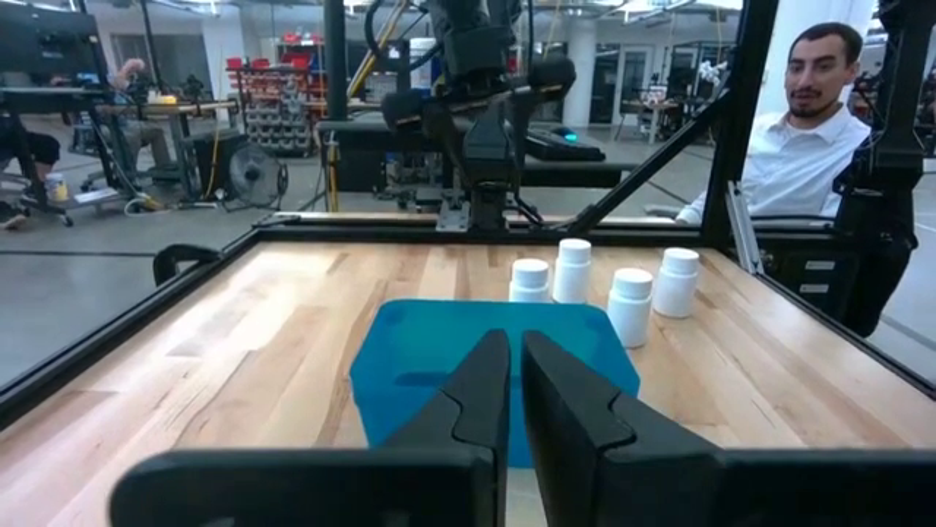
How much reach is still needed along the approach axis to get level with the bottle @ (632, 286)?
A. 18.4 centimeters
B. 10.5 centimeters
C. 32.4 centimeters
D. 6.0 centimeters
C. 32.4 centimeters
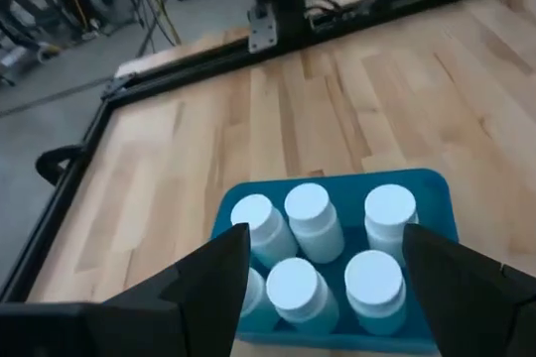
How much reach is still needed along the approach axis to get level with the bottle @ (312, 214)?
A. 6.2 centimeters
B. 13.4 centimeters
B. 13.4 centimeters
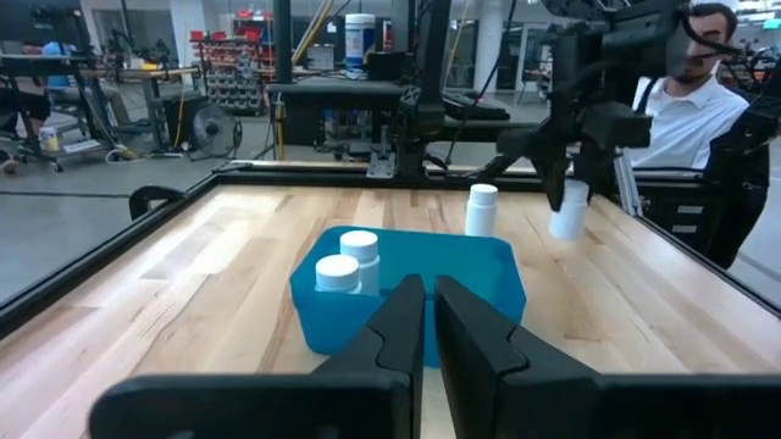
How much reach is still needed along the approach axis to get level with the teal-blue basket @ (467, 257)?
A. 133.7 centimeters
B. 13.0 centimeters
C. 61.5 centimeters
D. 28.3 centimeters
D. 28.3 centimeters
